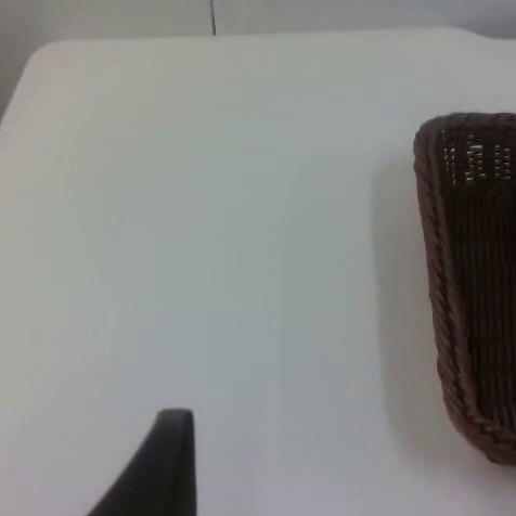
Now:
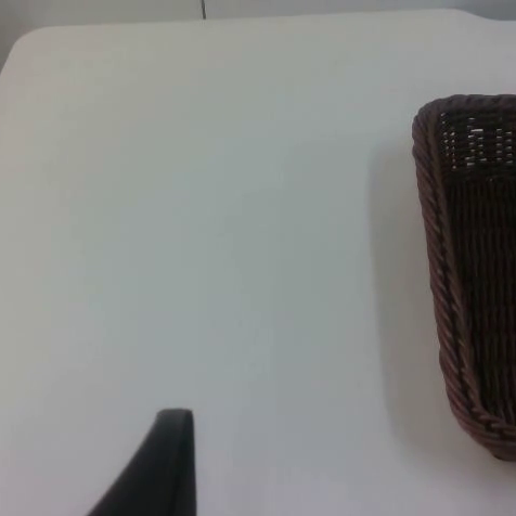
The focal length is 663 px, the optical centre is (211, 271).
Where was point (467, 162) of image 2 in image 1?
[467, 177]
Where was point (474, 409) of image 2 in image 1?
[469, 413]
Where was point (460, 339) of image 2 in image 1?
[456, 347]
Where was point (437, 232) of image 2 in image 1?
[436, 244]
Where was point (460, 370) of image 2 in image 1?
[456, 375]
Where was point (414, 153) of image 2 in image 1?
[415, 168]
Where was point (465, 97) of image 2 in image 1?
[465, 114]
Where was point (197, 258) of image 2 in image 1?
[206, 266]
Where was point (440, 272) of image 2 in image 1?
[439, 282]
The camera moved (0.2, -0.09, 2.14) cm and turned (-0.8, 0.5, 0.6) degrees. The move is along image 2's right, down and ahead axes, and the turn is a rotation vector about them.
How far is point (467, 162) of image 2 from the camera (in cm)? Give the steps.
Same point in image 1: (467, 177)
Lens distortion: small
With the camera's turn undone = (467, 177) rotated by (0.8, -0.5, -0.6) degrees = (460, 165)
Disparity in x = 460 - 467 = -7 px, too small to triangulate
Estimated depth: about 53.4 cm
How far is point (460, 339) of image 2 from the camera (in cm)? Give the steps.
Same point in image 1: (456, 347)
Lens distortion: small
With the camera's turn undone = (456, 347) rotated by (0.8, -0.5, -0.6) degrees = (450, 335)
Disparity in x = 450 - 460 = -10 px
Pixels from centre = 450 - 211 = 239 px
Depth = (focal length * move right - pixels from centre * move ahead) / disparity = (663 * 0.2 - 239 * 2.14) / (-10) = (132.6 - 511.46) / (-10) = -378.86 / (-10) = 37.9 cm
